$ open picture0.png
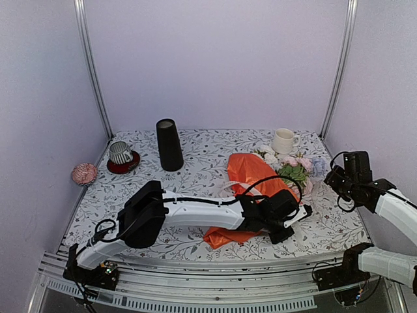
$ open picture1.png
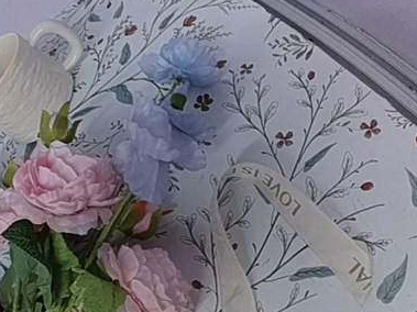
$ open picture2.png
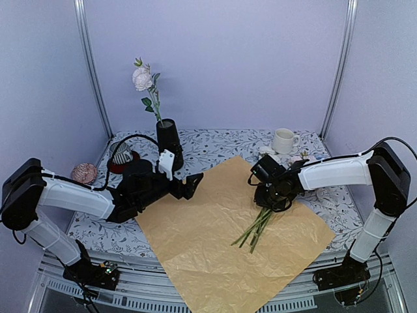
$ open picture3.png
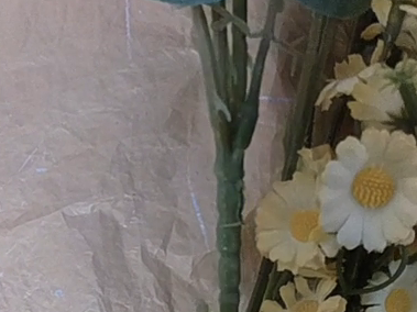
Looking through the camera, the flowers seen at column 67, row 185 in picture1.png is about 205 millimeters away.
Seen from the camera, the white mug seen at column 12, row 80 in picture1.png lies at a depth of 316 millimeters.
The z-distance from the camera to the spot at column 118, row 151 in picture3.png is 123 millimeters.
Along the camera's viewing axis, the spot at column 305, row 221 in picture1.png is 228 millimeters out.
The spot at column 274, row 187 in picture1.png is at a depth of 247 millimeters.
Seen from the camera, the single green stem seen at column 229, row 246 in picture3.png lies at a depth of 103 millimeters.
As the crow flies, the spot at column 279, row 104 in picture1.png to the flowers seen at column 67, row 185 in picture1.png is 163 millimeters.
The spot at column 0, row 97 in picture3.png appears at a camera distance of 135 millimeters.
